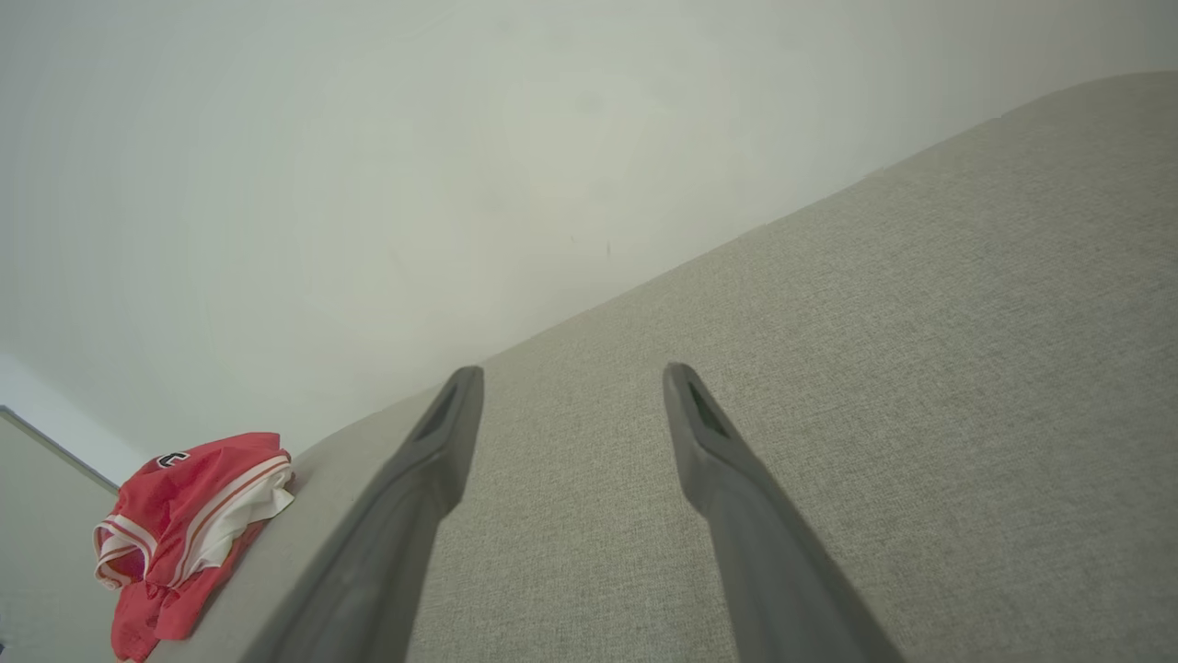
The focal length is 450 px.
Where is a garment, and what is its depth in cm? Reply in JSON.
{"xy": [184, 526], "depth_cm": 43.0}
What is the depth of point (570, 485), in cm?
27.2
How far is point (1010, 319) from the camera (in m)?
0.203
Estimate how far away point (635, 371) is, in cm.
32.9
